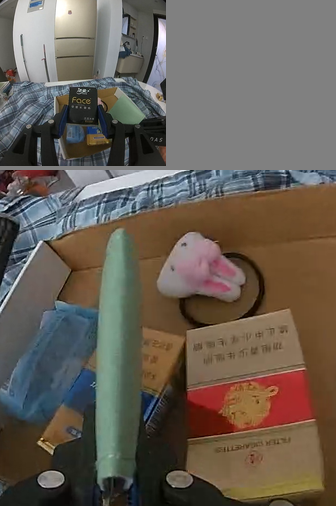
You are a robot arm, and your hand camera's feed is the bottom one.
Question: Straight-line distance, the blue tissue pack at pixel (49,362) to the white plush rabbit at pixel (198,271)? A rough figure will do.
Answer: 102 millimetres

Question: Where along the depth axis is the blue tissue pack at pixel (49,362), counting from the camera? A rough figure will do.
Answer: 191 millimetres

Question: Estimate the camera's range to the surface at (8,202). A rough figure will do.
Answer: 365 millimetres

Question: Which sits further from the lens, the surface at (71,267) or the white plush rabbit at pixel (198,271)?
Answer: The surface at (71,267)

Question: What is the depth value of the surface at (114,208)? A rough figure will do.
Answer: 314 millimetres

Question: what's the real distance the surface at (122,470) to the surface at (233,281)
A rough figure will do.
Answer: 146 millimetres

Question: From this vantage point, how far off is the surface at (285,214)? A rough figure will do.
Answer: 192 millimetres

